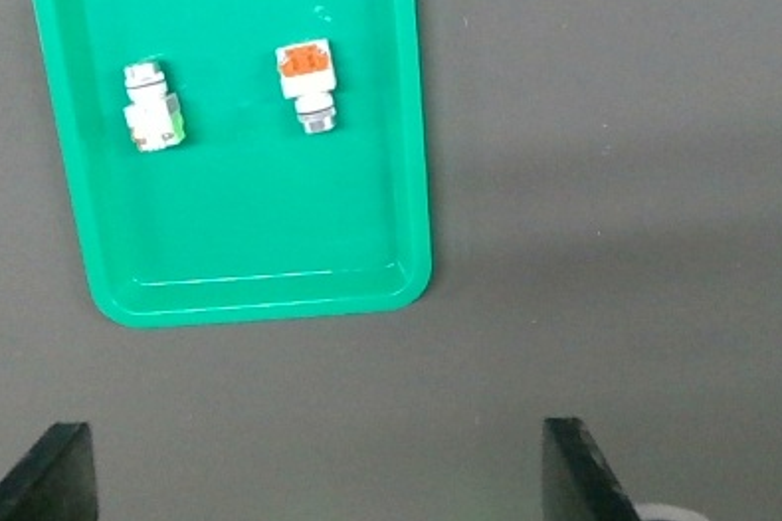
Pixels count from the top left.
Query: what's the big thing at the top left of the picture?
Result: a green tray
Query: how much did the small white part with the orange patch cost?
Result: can't tell from the photo
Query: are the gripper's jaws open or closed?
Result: open
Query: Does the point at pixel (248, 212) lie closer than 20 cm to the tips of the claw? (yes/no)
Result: No.
